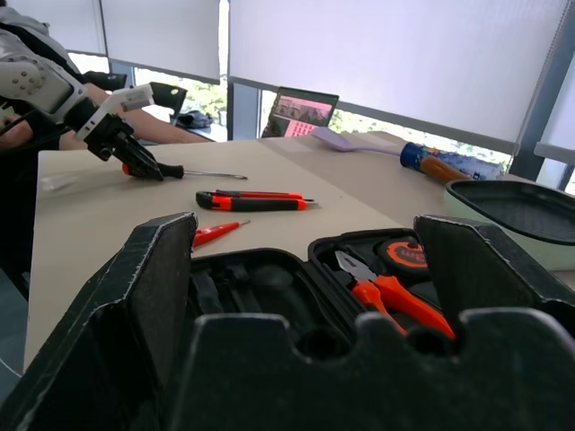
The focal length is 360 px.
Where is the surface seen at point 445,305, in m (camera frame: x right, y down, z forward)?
(0.040, 0.023, 0.087)

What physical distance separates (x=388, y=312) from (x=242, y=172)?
1.211 feet

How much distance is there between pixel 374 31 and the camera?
3.211ft

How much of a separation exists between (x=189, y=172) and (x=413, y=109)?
0.651 meters

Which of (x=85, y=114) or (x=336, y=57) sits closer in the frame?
(x=85, y=114)

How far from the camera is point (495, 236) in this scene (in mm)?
71

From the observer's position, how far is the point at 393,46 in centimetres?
93.9

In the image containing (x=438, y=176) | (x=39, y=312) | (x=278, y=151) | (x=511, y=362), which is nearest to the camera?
(x=511, y=362)

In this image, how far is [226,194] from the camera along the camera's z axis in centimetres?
43.5

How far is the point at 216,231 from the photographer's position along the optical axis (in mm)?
380

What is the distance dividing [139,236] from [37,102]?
44.0 centimetres

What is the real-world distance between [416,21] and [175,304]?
100.9cm

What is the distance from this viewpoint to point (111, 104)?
17.65 inches

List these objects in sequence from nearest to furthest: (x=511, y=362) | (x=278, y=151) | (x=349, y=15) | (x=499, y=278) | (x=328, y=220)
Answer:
(x=511, y=362) → (x=499, y=278) → (x=328, y=220) → (x=278, y=151) → (x=349, y=15)

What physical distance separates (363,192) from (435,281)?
1.475 feet

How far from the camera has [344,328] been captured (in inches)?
9.08

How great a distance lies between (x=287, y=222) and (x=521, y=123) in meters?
0.623

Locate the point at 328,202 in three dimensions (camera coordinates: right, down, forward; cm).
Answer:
(6.1, -1.3, 48.8)

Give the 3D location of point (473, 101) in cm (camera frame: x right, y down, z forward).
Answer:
(43.4, -25.4, 80.7)

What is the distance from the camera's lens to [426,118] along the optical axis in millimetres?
902

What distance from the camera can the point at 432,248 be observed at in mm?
94

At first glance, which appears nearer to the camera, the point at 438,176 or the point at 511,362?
the point at 511,362
